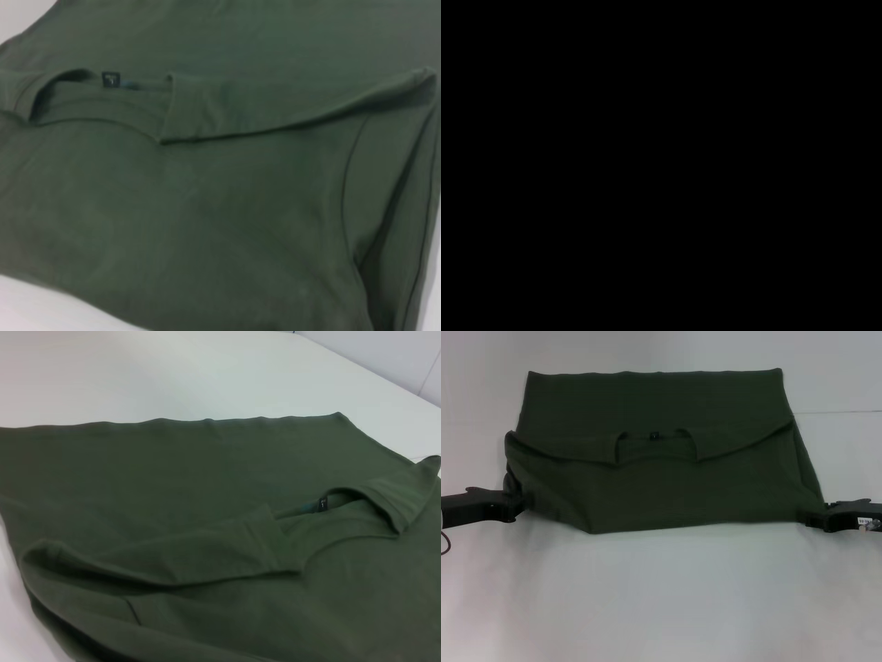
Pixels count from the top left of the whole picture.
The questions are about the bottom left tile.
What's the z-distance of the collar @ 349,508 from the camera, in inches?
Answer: 17.8 in.
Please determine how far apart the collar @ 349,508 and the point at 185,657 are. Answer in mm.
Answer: 263 mm.
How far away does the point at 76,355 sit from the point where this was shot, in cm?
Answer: 62.7 cm.
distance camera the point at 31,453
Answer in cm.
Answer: 39.8 cm.
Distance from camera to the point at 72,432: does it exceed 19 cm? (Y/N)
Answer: Y.
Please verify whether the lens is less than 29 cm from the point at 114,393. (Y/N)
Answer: N.
